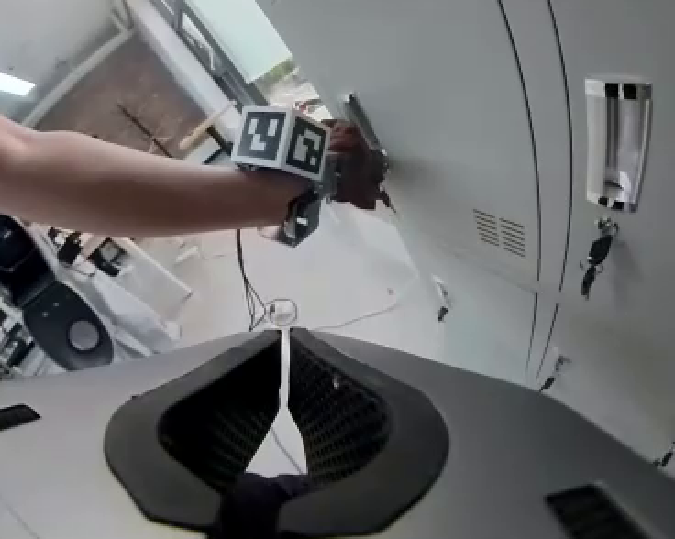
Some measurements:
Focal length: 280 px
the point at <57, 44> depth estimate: 1.52 m
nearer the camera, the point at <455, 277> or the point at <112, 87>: the point at <455, 277>
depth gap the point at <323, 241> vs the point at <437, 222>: 1.02 m
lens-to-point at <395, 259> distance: 1.15 m
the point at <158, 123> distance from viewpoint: 2.97 m
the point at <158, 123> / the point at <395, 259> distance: 3.78 m
